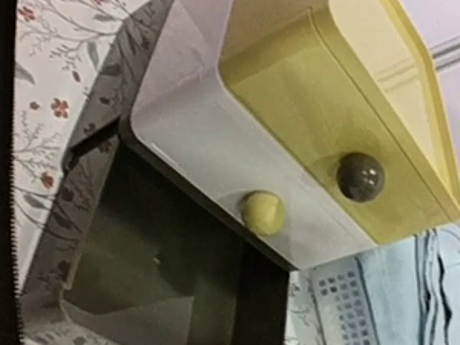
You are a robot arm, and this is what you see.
Question: Compared with the right side of the image, does the left side show more or less of the dark knob located at <359, 174>?
Answer: less

Question: After a horizontal flip of this frame, like a selfie preview, where would the dark knob located at <359, 174> appear: left or right?
Answer: left

